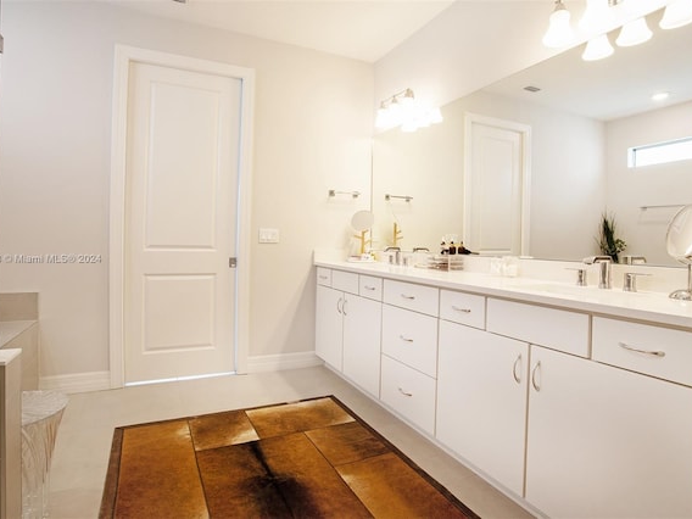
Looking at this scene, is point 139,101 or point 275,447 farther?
point 139,101

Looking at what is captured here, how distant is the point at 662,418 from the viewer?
1.13 metres

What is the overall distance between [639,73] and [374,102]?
223cm

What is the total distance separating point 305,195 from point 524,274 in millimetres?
1837

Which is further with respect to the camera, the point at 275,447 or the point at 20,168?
the point at 20,168

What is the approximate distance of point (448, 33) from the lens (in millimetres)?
2758

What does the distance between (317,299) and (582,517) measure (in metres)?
2.36

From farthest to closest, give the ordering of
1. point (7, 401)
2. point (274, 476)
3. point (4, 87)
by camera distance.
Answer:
point (4, 87)
point (274, 476)
point (7, 401)

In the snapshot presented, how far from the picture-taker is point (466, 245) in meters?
2.66

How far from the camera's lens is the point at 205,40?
2986 mm

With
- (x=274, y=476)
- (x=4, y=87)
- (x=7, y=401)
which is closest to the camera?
(x=7, y=401)

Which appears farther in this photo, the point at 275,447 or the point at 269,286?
the point at 269,286

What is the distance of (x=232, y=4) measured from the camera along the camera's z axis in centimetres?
271

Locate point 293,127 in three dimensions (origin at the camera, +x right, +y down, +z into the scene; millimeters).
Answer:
(-435, -1078, 3308)

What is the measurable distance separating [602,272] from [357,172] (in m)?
2.22

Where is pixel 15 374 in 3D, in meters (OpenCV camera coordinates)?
(-0.94, 0.33, 1.13)

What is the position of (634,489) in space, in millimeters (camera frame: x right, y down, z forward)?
(823, 656, 1186)

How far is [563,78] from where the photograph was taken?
203 centimetres

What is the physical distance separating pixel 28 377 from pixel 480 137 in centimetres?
311

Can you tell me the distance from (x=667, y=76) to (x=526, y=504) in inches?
68.7

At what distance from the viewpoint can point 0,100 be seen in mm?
2471

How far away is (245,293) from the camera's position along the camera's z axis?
314cm

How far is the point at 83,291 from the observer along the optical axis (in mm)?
2692
